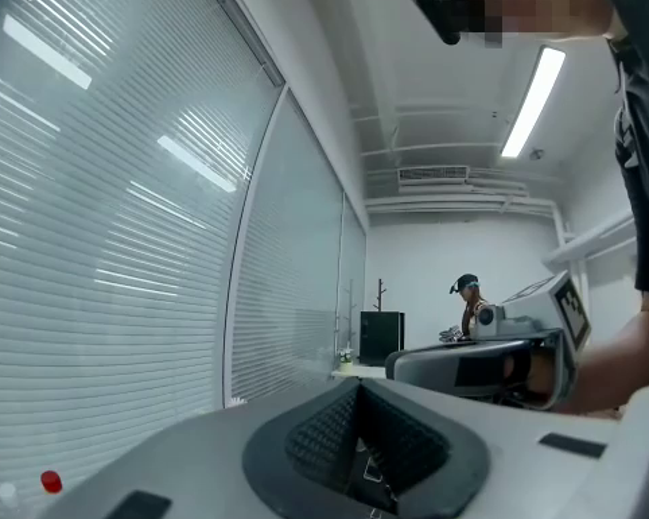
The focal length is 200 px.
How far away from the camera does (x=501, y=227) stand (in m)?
2.477

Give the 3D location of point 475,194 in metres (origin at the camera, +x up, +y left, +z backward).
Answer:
(0.943, -2.031, -2.278)

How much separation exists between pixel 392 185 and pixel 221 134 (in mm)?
2679

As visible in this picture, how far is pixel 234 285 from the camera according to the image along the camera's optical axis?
695 millimetres

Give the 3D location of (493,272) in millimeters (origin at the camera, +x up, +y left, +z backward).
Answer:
(-154, -2452, -2355)

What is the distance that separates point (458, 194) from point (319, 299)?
7.883ft

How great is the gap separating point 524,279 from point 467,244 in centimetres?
105.3

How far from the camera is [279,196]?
0.996 m

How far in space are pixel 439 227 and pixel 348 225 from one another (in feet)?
5.578

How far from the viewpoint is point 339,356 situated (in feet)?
5.373

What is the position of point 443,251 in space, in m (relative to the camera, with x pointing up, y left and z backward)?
(0.147, -1.754, -2.695)

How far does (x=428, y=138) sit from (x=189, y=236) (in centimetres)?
289.9

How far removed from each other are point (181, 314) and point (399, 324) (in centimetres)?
156.5

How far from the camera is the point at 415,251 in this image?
2.829m

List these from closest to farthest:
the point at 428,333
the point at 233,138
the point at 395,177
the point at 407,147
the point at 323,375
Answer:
the point at 233,138, the point at 323,375, the point at 407,147, the point at 428,333, the point at 395,177

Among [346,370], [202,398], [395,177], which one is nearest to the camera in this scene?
[202,398]

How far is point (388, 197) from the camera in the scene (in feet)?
8.791

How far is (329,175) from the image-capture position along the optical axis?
162.2 cm

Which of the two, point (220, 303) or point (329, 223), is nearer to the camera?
point (220, 303)

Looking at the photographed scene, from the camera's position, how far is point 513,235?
2.373 m

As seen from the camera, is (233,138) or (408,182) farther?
(408,182)

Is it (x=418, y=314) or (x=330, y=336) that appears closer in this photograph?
(x=330, y=336)

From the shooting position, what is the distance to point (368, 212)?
2964mm
